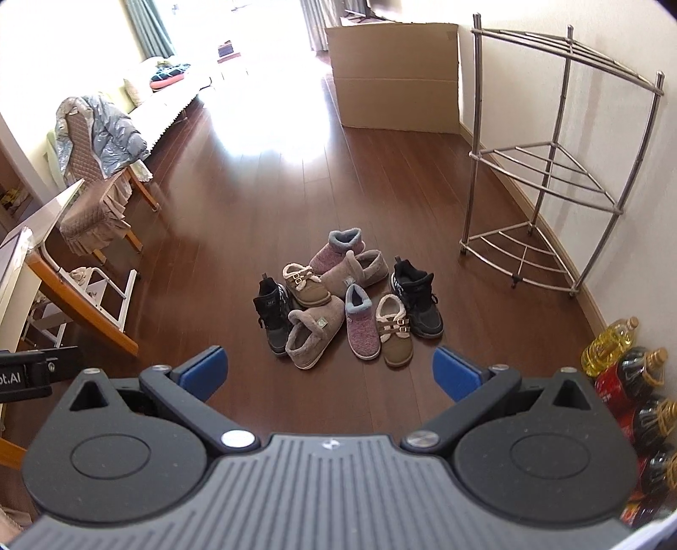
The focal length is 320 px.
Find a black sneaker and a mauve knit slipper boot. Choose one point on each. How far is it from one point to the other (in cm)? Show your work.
Black sneaker: at (412, 285), depth ~ 94.4 cm
Mauve knit slipper boot: at (342, 241), depth ~ 120.6 cm
Gap across the image ~ 25.9 cm
Depth gap = 120.6 - 94.4 = 26.2 cm
Total distance = sqrt(gap across the image**2 + depth gap**2) = sqrt(25.9**2 + 26.2**2) = 36.8 cm
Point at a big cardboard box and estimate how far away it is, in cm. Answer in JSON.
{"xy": [396, 73], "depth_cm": 155.6}
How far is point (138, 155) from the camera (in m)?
1.501
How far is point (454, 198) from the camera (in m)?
1.376
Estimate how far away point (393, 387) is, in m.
0.923
